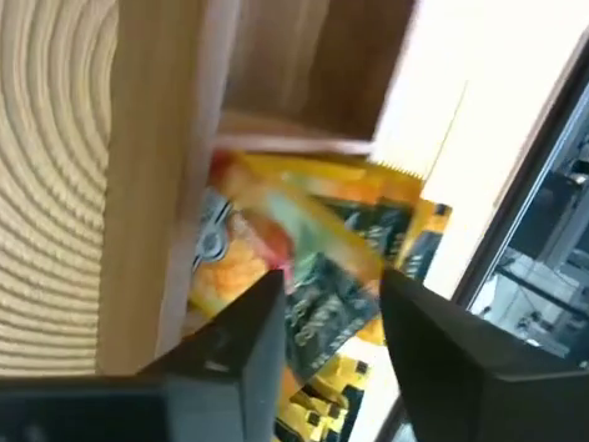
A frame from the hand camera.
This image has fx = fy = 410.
### The white-and-orange sachet at (232, 255) left or right of gripper?
left

### To bring the yellow-green sachets at (336, 267) to the white-and-orange sachet at (232, 255), is the motion to the right or to the left in the image?
left

### Would moving the gripper ahead by 1 inch leave its fingertips short of the white-and-orange sachet at (232, 255)?
no

